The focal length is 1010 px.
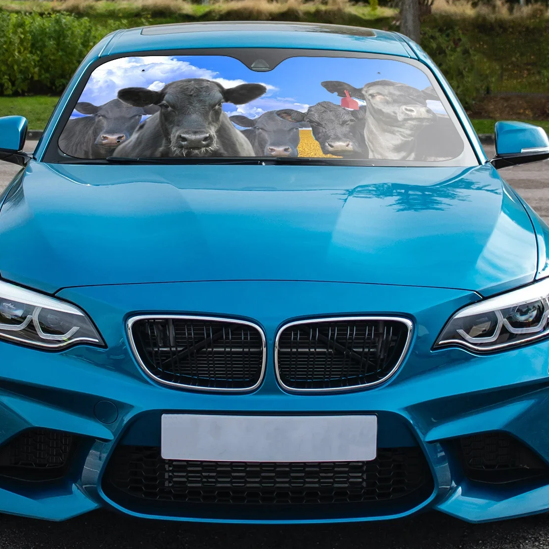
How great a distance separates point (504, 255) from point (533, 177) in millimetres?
10240

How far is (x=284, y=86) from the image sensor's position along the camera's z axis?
13.4ft

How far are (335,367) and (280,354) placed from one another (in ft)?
0.48

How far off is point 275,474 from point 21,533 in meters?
0.88

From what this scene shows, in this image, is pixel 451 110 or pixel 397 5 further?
pixel 397 5

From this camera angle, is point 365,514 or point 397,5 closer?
point 365,514

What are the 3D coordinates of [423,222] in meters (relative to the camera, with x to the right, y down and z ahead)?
(0.44, -0.15, 3.01)

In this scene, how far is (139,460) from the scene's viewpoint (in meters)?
2.65

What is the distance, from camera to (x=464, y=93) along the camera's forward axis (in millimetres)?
21134

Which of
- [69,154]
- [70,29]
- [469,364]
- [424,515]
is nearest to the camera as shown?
[469,364]

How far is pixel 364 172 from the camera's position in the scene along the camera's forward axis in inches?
141

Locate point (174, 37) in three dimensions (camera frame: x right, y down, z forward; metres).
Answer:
(-0.44, -1.05, 4.42)

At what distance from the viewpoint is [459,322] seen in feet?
8.70

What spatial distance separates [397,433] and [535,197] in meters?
8.60

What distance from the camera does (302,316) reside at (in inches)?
102

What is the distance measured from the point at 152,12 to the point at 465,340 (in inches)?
1207

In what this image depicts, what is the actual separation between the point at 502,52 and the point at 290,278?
26.4 m

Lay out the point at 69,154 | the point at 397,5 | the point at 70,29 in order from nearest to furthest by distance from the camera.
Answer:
the point at 69,154
the point at 70,29
the point at 397,5

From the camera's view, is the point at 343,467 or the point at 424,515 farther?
the point at 424,515

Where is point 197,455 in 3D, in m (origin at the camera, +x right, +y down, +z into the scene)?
(-0.19, 0.46, 2.56)

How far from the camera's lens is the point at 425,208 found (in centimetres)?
315

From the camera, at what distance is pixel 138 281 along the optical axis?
2.66 metres

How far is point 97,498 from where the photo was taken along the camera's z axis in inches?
104
